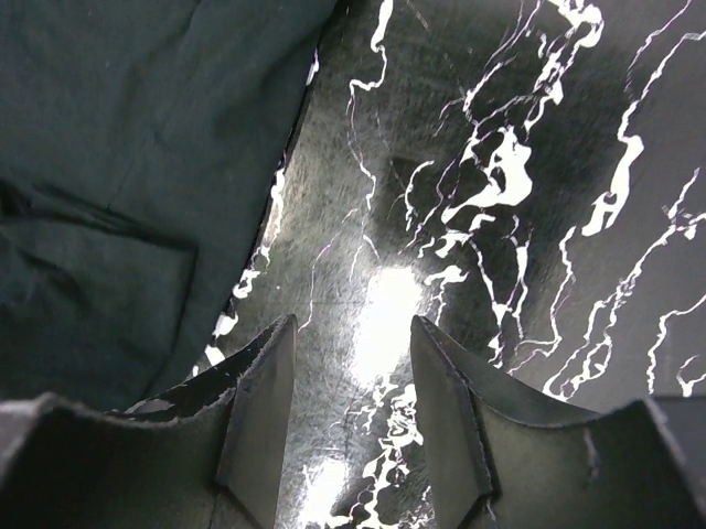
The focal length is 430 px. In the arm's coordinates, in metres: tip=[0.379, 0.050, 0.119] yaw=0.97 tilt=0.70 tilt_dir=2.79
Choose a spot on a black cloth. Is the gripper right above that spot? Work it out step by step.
Black cloth: at (148, 110)
Spot straight below the gripper: (392, 267)
Offset right in the picture ≈ -0.152 m
Offset up in the picture ≈ 0.095 m
Picture right, in the arm's axes = (cos(yaw), sin(yaw)) = (cos(0.97), sin(0.97)) = (0.565, 0.825)
Picture up, in the arm's axes = (-sin(yaw), cos(yaw)) = (-0.825, 0.565)
Move = offset right * picture right + offset up * picture up = -0.152 * (0.565, 0.825) + 0.095 * (-0.825, 0.565) = (-0.164, -0.072) m
Target = tip + move = (0.379, 0.050) + (-0.164, -0.072) = (0.215, -0.022) m
Length of the move = sqrt((-0.164)^2 + (-0.072)^2) = 0.179 m
Lined up (within 0.02 m)? 0.179 >= 0.02, so no
